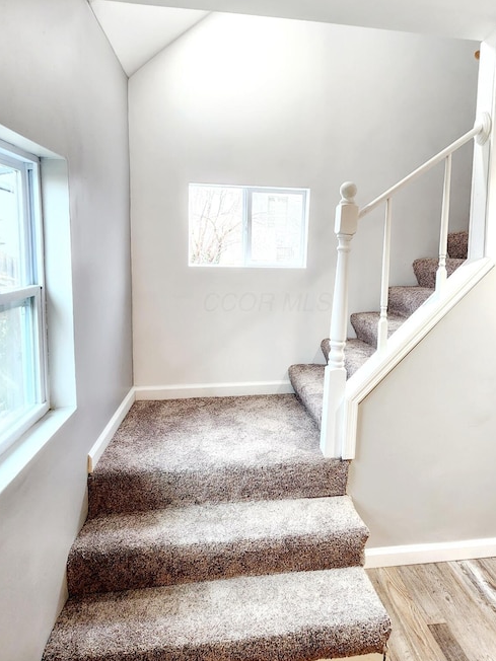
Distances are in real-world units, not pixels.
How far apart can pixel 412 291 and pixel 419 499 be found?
119 cm

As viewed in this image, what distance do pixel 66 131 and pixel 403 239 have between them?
7.06 feet

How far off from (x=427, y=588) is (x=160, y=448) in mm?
1418

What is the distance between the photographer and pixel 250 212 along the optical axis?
103 inches

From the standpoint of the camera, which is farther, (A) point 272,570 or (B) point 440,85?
(B) point 440,85

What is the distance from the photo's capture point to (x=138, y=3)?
5.28 ft

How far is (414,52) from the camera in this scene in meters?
2.52

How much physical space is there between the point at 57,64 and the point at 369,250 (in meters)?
2.04

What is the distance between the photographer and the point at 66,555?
1.60 m

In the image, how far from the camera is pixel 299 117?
2484mm

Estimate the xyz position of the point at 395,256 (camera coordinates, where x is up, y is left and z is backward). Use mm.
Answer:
(519, -1028, -2751)

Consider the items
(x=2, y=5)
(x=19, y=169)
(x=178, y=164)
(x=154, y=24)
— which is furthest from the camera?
(x=178, y=164)

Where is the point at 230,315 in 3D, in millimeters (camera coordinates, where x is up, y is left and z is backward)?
(107, 110, -2713)

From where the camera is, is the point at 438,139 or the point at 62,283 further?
the point at 438,139

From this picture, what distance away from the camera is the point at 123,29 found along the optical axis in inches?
77.1

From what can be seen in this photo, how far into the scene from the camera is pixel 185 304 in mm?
2675

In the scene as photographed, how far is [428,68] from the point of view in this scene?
256 cm

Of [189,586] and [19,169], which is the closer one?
[19,169]

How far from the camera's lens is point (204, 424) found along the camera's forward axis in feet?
7.82

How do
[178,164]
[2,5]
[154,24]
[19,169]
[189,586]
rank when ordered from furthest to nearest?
[178,164]
[154,24]
[189,586]
[19,169]
[2,5]

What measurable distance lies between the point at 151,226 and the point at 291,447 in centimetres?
157

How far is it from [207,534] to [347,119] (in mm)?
2480

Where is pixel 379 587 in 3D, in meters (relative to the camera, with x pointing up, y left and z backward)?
(-1.19, -0.62, -1.95)
